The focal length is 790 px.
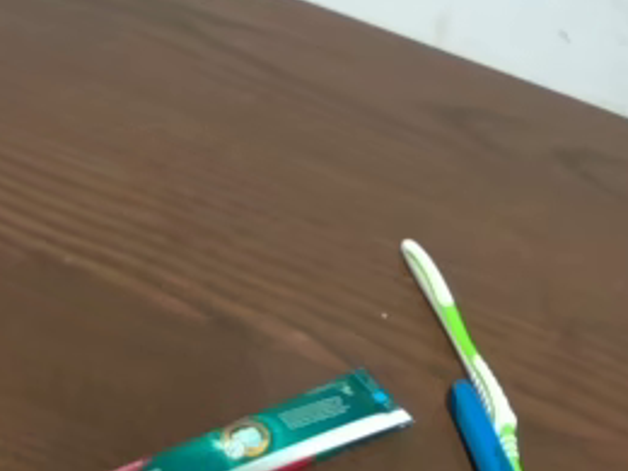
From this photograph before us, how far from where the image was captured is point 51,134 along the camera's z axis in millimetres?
409

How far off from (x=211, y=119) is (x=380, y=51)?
17.2 cm

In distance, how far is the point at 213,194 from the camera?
1.305ft

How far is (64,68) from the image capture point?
0.458 metres

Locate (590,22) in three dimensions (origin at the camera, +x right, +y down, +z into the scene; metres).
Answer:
(0.201, -0.156, 0.552)

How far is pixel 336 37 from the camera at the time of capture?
1.873 ft

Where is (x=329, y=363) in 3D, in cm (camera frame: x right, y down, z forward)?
(0.7, 5.3, 32.5)

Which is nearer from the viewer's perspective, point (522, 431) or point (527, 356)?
point (522, 431)

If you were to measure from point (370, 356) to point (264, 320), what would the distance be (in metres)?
0.047

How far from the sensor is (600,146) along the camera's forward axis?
533 millimetres

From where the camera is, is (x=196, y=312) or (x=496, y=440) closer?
(x=496, y=440)

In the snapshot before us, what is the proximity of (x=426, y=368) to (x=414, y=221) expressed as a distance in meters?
0.104

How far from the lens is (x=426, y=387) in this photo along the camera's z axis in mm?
324

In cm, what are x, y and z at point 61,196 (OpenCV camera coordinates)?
(-11.1, -1.7, 37.3)

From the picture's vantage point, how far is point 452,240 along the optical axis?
40.8 centimetres

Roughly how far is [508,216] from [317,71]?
0.551 feet

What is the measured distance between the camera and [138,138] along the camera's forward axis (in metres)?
0.421

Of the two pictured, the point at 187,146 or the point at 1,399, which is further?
the point at 187,146

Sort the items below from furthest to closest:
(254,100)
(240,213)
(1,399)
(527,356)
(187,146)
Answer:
(254,100) → (187,146) → (240,213) → (527,356) → (1,399)

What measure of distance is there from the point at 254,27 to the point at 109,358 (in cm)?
31.3

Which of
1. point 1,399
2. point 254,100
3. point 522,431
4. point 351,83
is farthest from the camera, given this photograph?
point 351,83

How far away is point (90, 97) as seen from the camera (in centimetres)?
44.2

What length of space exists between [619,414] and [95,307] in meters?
0.226
